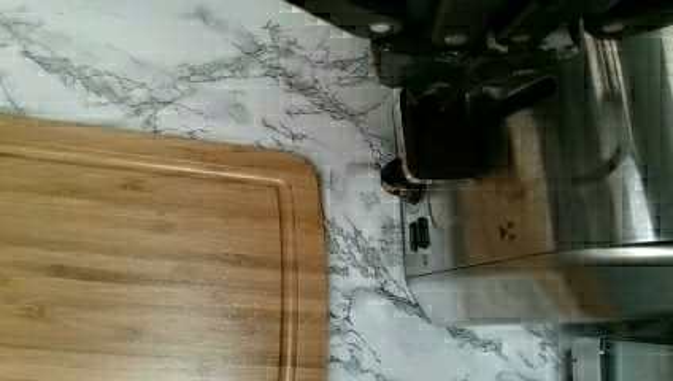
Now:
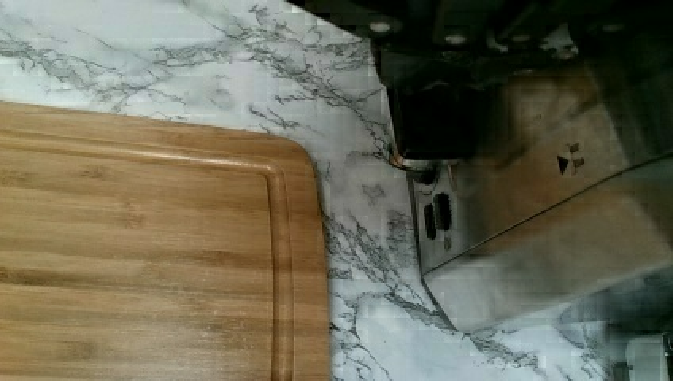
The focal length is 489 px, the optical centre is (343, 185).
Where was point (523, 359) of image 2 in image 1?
[489, 345]
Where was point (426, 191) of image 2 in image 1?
[411, 210]
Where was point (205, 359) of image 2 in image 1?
[226, 342]
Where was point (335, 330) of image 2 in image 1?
[332, 318]
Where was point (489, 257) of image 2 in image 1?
[454, 282]
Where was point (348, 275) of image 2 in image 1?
[345, 271]
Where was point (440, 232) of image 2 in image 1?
[420, 249]
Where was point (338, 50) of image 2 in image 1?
[343, 65]
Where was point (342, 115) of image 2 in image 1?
[344, 128]
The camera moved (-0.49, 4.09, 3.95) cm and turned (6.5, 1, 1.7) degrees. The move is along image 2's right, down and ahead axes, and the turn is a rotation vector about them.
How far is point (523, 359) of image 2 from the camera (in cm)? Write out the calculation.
In image 1: (489, 345)
Lens distortion: small
With the camera's turn undone = (489, 345) rotated by (-6.5, -1, -1.7) degrees = (492, 403)
Shift in y = 403 - 359 = 44 px
Pixels from centre = 403 - 185 = 218 px
Depth = (focal length * move down - pixels from centre * move ahead) / shift = (489 * 4.09 - 218 * 3.95) / 44 = (2000.01 - 861.1) / 44 = 1138.91 / 44 = 25.9 cm
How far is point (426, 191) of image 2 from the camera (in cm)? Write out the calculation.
In image 1: (411, 210)
Lens distortion: small
With the camera's turn undone = (411, 210) rotated by (-6.5, -1, -1.7) degrees = (405, 264)
Shift in y = 264 - 191 = 73 px
Pixels from centre = 264 - 185 = 79 px
Depth = (focal length * move down - pixels from centre * move ahead) / shift = (489 * 4.09 - 79 * 3.95) / 73 = (2000.01 - 312.05) / 73 = 1687.96 / 73 = 23.1 cm
